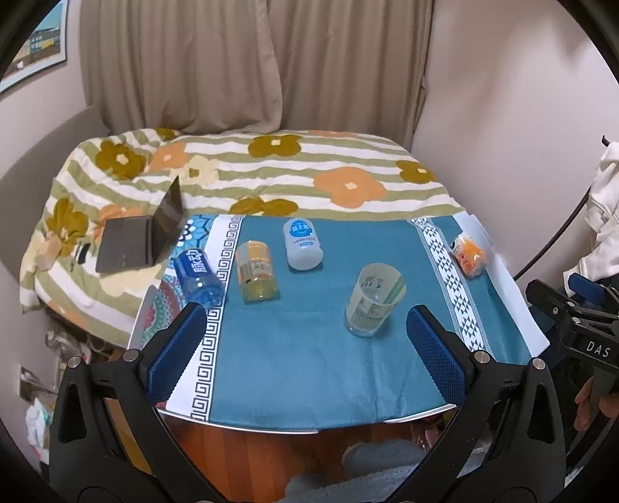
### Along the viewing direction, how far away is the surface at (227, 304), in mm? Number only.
358

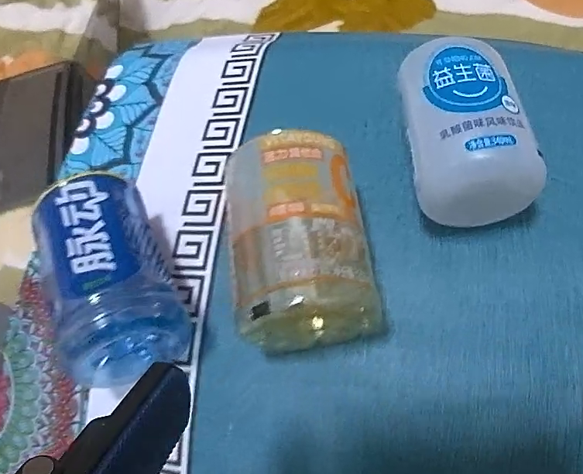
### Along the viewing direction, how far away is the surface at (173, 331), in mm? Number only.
199

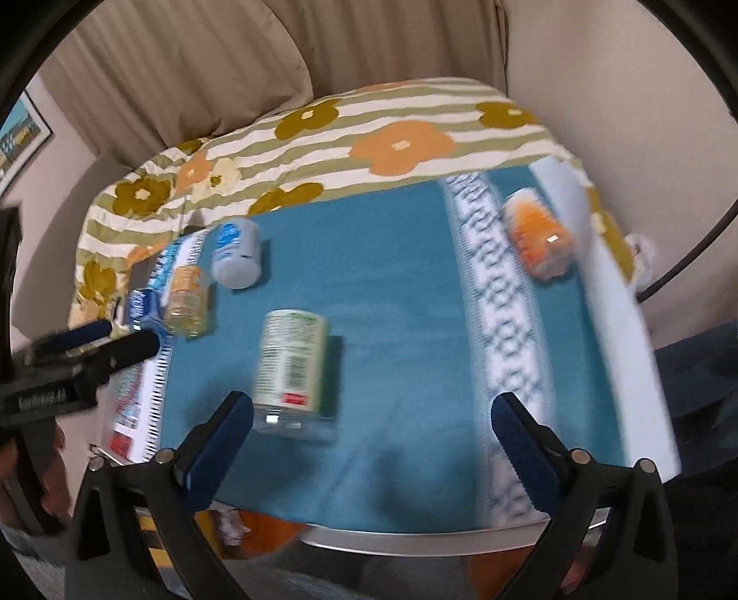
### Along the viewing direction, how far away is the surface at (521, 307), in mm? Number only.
254

